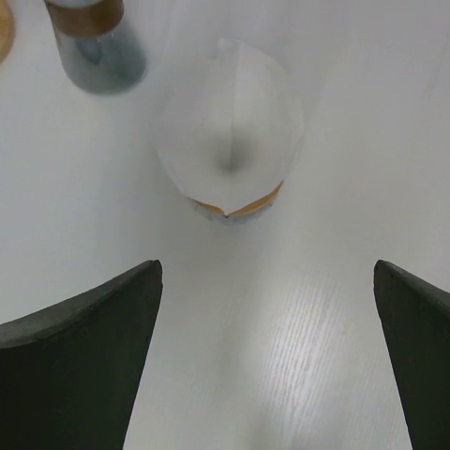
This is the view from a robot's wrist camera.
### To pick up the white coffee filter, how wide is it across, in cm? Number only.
8.9

